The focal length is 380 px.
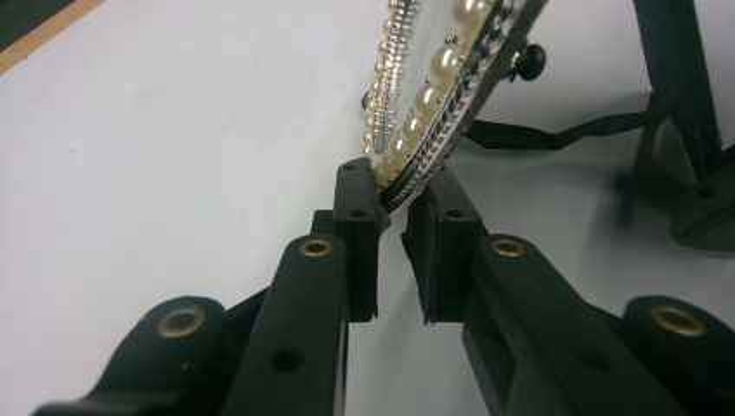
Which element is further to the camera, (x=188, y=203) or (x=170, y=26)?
(x=170, y=26)

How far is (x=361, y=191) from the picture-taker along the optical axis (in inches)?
3.78

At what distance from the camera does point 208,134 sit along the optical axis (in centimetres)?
18.9

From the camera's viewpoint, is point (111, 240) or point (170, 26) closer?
point (111, 240)

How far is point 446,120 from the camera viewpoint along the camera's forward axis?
0.239 ft

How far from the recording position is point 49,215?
177mm

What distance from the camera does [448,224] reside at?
0.081 metres

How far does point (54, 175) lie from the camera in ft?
0.630

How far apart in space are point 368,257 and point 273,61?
168 millimetres

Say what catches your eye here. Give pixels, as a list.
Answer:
- small black knob (527, 59)

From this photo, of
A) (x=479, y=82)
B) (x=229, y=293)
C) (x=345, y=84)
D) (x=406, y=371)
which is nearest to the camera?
(x=479, y=82)

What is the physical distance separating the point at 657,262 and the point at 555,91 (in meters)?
0.083

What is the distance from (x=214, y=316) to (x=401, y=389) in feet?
0.233

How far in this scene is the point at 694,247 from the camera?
89 mm

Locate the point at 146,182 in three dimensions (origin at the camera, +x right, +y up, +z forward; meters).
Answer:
(-0.105, 0.012, 0.177)

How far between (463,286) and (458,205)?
0.061 ft

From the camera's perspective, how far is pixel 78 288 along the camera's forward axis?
15.1 centimetres

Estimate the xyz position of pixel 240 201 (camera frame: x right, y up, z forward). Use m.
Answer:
(-0.055, 0.003, 0.161)
